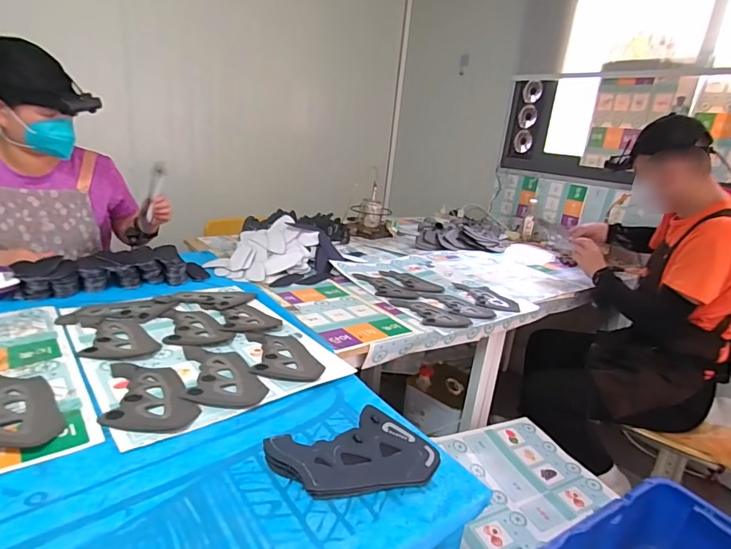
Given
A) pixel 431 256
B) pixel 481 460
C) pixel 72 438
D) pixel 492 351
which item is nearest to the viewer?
pixel 72 438

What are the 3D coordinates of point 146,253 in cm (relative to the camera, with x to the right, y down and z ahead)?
(-57.2, -5.5, 117.4)

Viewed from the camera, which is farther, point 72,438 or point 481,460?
point 481,460

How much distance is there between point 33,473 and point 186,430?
171mm

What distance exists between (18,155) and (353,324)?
1.071m

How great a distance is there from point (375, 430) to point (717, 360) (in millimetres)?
1249

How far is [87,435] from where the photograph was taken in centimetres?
59.4

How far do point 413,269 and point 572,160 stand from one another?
1.259 m

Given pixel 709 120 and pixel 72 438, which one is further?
pixel 709 120

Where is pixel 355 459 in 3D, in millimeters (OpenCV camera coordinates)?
(-13, 240, 568)

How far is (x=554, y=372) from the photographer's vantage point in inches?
65.27

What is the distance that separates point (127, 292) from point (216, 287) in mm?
207

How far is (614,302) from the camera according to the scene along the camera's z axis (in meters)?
1.547

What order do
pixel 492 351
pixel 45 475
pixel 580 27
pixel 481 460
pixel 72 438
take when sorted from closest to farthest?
pixel 45 475 < pixel 72 438 < pixel 481 460 < pixel 492 351 < pixel 580 27

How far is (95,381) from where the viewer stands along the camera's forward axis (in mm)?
708

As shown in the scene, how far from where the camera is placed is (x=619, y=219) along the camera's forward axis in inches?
79.05

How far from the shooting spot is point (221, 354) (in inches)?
32.59

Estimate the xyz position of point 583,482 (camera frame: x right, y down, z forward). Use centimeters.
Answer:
(58.0, 55.3, 114.6)

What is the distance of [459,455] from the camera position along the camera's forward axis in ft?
3.847

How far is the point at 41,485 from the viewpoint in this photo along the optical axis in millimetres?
516

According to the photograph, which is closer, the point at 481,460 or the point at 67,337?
the point at 67,337

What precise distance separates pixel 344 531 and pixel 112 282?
90.5 centimetres

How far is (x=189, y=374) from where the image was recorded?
2.485 ft
